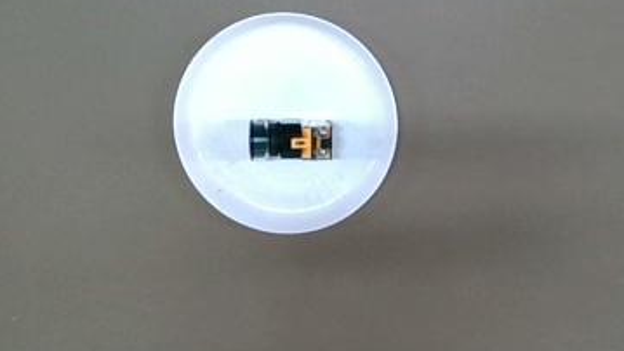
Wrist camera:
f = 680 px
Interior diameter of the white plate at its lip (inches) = 6.9 in
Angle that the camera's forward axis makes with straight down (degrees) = 14 deg
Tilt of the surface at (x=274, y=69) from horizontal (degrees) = 1 deg
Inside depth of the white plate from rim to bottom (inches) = 0.6 in
